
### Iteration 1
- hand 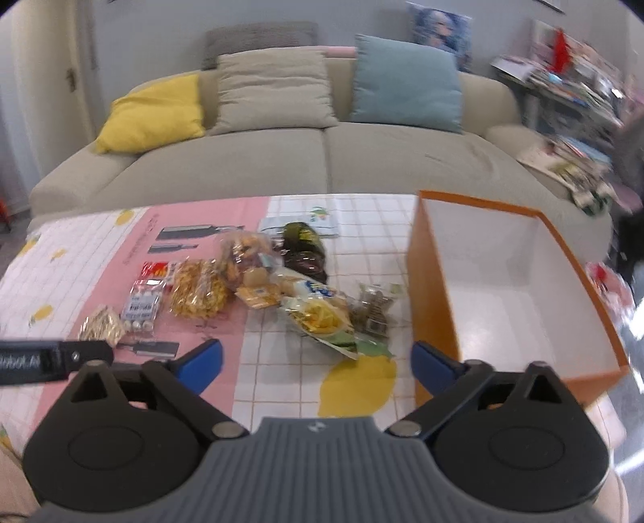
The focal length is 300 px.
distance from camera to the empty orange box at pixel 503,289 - 40 centimeters
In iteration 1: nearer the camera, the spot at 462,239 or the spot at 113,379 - the spot at 113,379

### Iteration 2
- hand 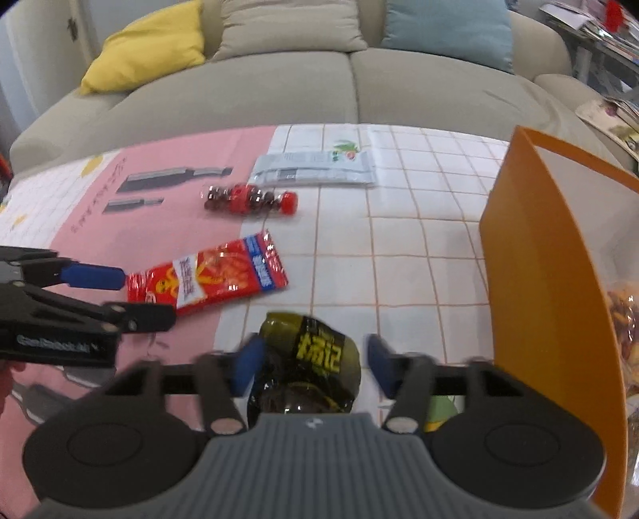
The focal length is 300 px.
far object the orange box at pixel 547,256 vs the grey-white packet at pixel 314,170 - the grey-white packet
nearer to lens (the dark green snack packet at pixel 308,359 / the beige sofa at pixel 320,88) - the dark green snack packet
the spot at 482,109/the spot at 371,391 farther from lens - the spot at 482,109
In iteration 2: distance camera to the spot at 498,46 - 60 centimeters
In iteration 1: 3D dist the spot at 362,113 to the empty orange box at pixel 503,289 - 88 centimeters

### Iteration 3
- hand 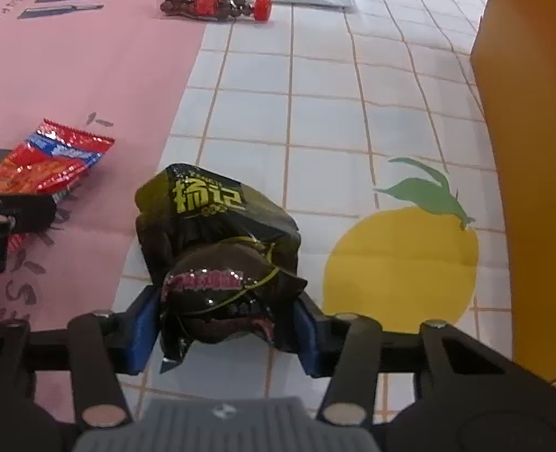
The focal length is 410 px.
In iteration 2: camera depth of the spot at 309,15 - 62 centimeters

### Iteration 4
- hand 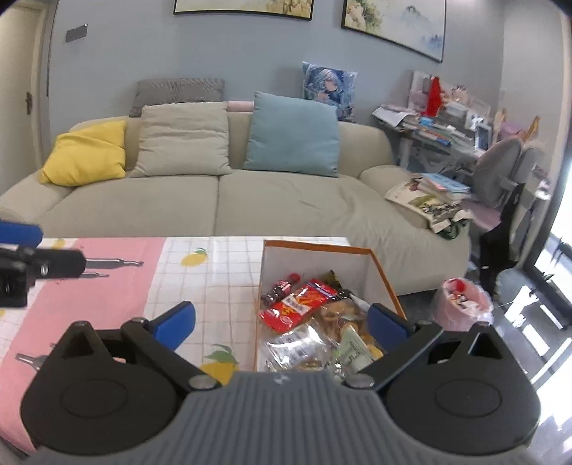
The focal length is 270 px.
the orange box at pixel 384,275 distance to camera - 43 centimeters
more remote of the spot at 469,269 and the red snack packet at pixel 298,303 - the spot at 469,269
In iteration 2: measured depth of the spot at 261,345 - 12 centimeters
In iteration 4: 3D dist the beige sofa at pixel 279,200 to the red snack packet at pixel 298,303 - 52 centimeters
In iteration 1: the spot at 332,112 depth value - 98 centimeters
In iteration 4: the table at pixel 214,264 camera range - 59 centimeters
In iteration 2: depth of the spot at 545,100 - 49 centimeters
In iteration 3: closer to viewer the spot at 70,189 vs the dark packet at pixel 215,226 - the dark packet at pixel 215,226
